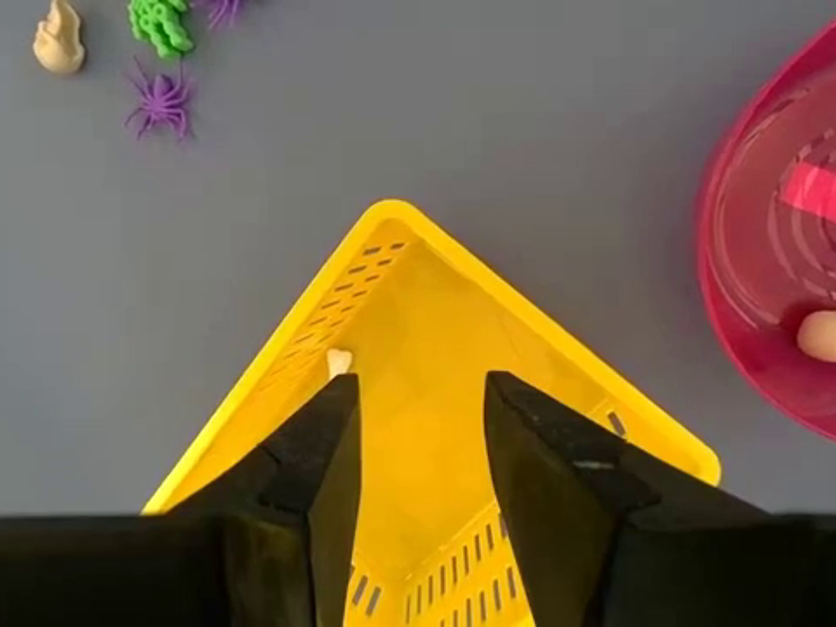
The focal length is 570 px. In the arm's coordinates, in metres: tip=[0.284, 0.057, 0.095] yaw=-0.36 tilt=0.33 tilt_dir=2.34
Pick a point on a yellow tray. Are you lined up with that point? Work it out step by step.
Yellow tray: at (406, 303)
Going straight down, the gripper lands at: (478, 305)
Gap right in the picture ≈ -0.025 m
Gap up in the picture ≈ -0.001 m
Picture right, in the arm's axes = (cos(yaw), sin(yaw)) = (cos(-0.36), sin(-0.36)) = (0.936, -0.352)
Picture up, in the arm's axes = (-sin(yaw), cos(yaw)) = (0.352, 0.936)
Move = gap right × picture right + gap up × picture up = -0.025 × (0.936, -0.352) + (-0.001) × (0.352, 0.936) = (-0.024, 0.008) m
New position = tip + move = (0.284, 0.057) + (-0.024, 0.008) = (0.260, 0.065) m
Distance to move = √((-0.024)² + 0.008²) = 0.025 m
Lined up (within 0.02 m)? 0.025 ≥ 0.02, so no
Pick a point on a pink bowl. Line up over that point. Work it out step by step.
Pink bowl: at (815, 166)
Going straight down, the gripper lands at: (478, 305)
Gap right in the picture ≈ 0.095 m
Gap up in the picture ≈ 0.048 m
Picture right, in the arm's axes = (cos(yaw), sin(yaw)) = (cos(-0.36), sin(-0.36)) = (0.936, -0.352)
Picture up, in the arm's axes = (-sin(yaw), cos(yaw)) = (0.352, 0.936)
Move = gap right × picture right + gap up × picture up = 0.095 × (0.936, -0.352) + 0.048 × (0.352, 0.936) = (0.106, 0.011) m
New position = tip + move = (0.284, 0.057) + (0.106, 0.011) = (0.390, 0.068) m
Distance to move = √(0.106² + 0.011²) = 0.107 m
Lined up to begin with (within 0.02 m)? 0.107 ≥ 0.02, so no
